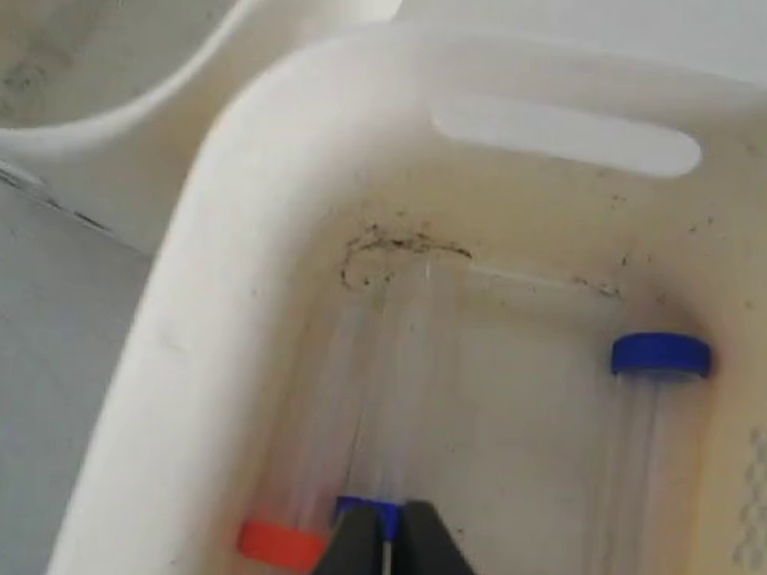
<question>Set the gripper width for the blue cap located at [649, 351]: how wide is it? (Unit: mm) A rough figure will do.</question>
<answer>15</answer>
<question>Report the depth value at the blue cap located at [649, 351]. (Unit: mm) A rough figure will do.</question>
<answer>300</answer>
